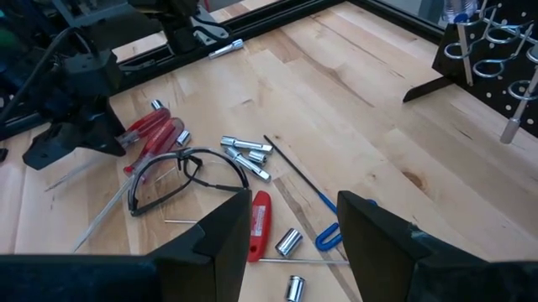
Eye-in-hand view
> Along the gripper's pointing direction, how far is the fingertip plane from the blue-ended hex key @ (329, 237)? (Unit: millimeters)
131mm
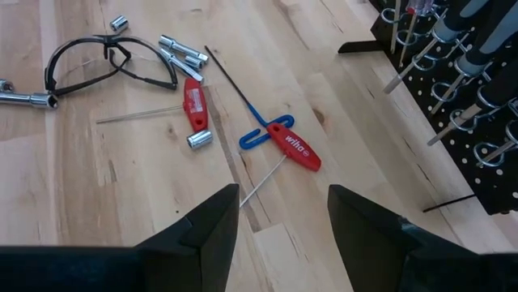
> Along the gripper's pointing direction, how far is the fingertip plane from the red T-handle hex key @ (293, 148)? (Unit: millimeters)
185mm
